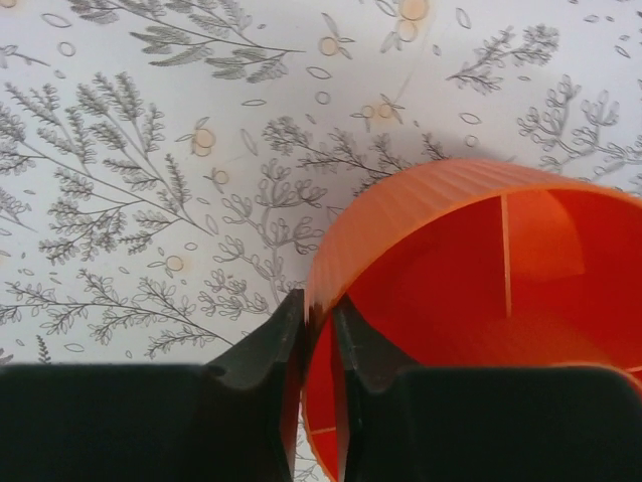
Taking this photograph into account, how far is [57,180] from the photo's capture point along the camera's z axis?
19.5cm

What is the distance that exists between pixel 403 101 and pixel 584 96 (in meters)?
0.094

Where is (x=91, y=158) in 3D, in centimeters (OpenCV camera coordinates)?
(-11.3, -4.0, 19.3)

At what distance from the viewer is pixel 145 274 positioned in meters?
0.215

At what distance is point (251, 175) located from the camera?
201 mm

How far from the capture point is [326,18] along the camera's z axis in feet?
0.589

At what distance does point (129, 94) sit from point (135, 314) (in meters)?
0.118

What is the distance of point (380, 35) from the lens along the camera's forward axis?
184mm

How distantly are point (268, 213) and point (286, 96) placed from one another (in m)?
0.059

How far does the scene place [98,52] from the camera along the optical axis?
0.582ft

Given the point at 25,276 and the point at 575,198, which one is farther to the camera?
the point at 25,276

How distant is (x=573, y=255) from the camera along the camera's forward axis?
0.605 ft

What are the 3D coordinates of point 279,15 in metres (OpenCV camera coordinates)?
(-0.019, -0.101, 0.178)

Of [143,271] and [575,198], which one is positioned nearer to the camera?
[575,198]

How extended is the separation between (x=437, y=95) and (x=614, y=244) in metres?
0.102

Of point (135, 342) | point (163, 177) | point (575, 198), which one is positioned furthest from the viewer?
point (135, 342)

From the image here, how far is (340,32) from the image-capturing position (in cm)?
18.2

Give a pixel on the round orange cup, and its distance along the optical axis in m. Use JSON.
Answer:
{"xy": [472, 292], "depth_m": 0.189}
